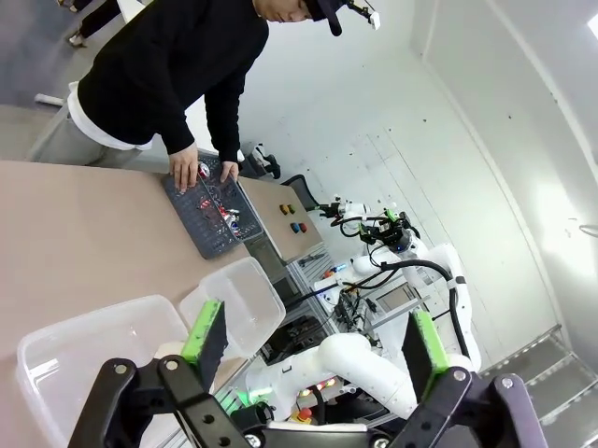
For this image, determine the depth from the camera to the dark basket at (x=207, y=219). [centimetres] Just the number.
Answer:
92.6
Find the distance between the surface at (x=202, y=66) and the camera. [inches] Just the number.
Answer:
31.3
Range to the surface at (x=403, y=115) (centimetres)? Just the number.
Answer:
298.6
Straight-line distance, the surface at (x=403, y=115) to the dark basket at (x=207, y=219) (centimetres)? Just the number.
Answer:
262.5
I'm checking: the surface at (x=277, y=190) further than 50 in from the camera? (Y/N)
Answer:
Y
